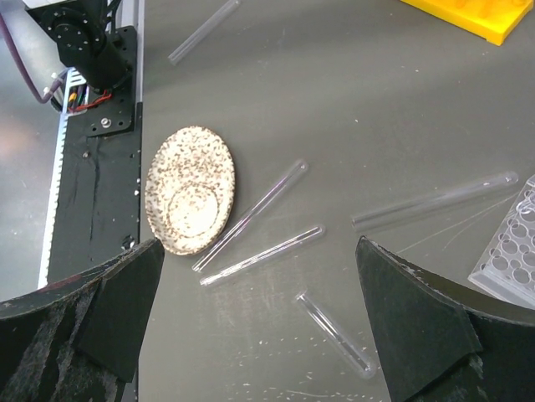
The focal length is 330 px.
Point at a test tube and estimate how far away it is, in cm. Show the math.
Pixel: (383, 217)
Edges: (353, 225), (517, 177)
Apparent size = √((517 - 353)² + (225 - 177)²) = 171 px
True size ≈ 18.5 cm
Distance from the camera = focal length · true size / apparent size = 330 · 18.5 / 171 = 35.7 cm
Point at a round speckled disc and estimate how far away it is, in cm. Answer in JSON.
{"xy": [190, 179], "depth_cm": 40.8}
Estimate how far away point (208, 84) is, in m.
0.464
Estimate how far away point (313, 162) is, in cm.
39.6
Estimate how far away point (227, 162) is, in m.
0.403
